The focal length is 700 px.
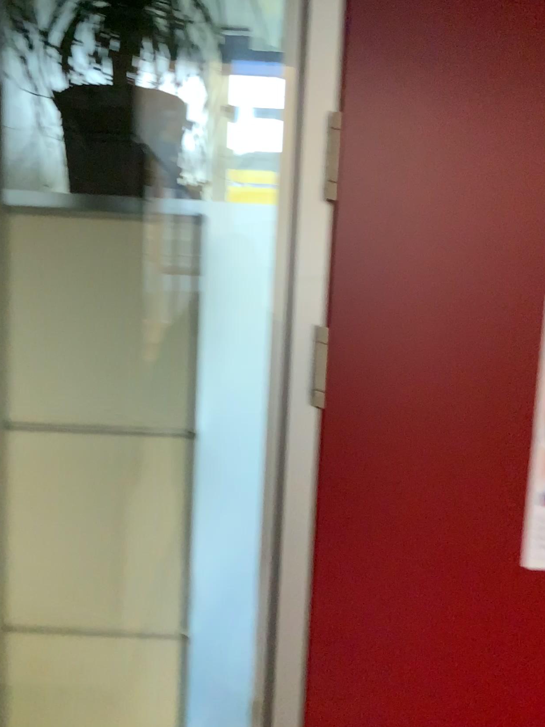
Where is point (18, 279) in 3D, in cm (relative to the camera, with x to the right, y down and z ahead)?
(-40, -13, 111)

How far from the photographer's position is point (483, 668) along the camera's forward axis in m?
1.10

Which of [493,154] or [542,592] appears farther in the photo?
[542,592]

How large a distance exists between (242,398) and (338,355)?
19 cm

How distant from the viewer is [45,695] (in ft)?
4.01

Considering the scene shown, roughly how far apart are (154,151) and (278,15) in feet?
1.10

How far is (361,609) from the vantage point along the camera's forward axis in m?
1.09

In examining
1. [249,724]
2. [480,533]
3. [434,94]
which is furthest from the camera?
[249,724]

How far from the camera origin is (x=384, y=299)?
1027 mm

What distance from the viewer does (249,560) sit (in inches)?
45.9

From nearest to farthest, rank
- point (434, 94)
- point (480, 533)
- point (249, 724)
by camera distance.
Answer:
point (434, 94)
point (480, 533)
point (249, 724)

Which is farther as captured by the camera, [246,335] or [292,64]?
[246,335]

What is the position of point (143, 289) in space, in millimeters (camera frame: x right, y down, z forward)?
(-208, -120, 1131)

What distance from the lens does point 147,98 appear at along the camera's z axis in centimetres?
124

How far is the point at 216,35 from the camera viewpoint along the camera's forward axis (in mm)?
1280

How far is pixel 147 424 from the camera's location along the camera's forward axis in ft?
3.82

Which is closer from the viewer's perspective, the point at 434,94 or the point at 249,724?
the point at 434,94

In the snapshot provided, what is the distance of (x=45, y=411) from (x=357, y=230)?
0.59 meters

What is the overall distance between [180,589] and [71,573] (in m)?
0.19

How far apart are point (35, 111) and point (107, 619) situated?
91 cm

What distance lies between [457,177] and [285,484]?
0.52 metres

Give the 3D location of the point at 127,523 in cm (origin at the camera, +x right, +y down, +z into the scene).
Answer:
(-24, 27, 118)

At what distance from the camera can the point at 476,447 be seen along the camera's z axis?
1059mm
